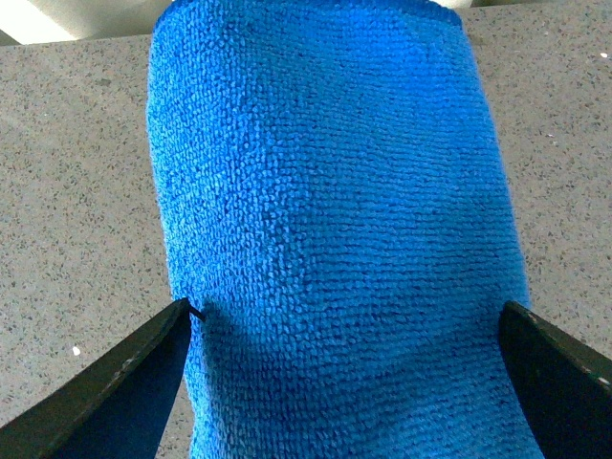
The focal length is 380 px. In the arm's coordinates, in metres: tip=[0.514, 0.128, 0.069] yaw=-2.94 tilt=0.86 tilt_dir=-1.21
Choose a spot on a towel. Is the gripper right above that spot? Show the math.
Towel: at (335, 239)
Spot straight below the gripper: (338, 315)
Gap right in the picture ≈ 0.000 m
Gap up in the picture ≈ 0.016 m
Picture right, in the arm's axes = (cos(yaw), sin(yaw)) = (cos(-2.94), sin(-2.94)) = (-0.980, -0.200)
Picture up, in the arm's axes = (-sin(yaw), cos(yaw)) = (0.200, -0.980)
Move = gap right × picture right + gap up × picture up = 0.000 × (-0.980, -0.200) + 0.016 × (0.200, -0.980) = (0.003, -0.016) m
Goal = tip + move = (0.514, 0.128) + (0.003, -0.016) = (0.517, 0.112) m
Distance to move = √(0.003² + (-0.016)²) = 0.016 m
Lined up (within 0.02 m)? 0.016 < 0.02, so yes
